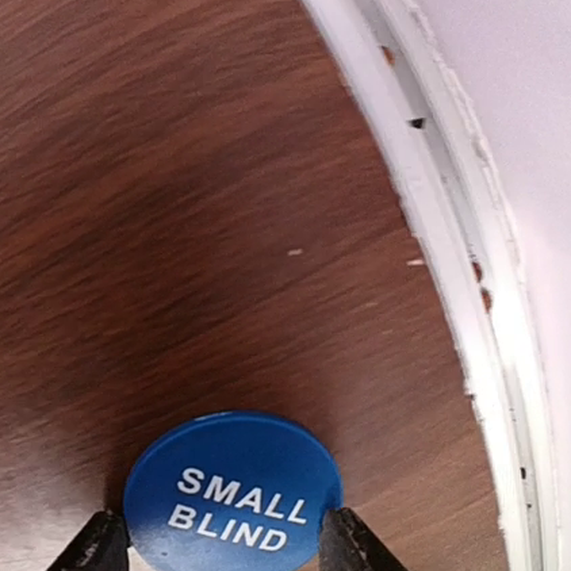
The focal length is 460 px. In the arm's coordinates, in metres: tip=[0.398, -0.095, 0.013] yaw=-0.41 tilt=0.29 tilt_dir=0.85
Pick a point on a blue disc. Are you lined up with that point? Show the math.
Blue disc: at (230, 494)
Where the gripper would land: (224, 534)
Gap right in the picture ~ 0.002 m
Gap up in the picture ~ 0.012 m
Picture right, in the arm's axes = (cos(yaw), sin(yaw)) = (cos(-0.41), sin(-0.41)) = (0.917, -0.399)
Picture up, in the arm's axes = (-sin(yaw), cos(yaw)) = (0.399, 0.917)
Move = gap right * picture right + gap up * picture up = 0.002 * (0.917, -0.399) + 0.012 * (0.399, 0.917) = (0.007, 0.010) m
New position = tip + move = (0.398, -0.095) + (0.007, 0.010) = (0.405, -0.085) m
Distance to move = sqrt(0.007**2 + 0.010**2) = 0.012 m
Lined up (within 0.02 m)? 0.012 < 0.02, so yes
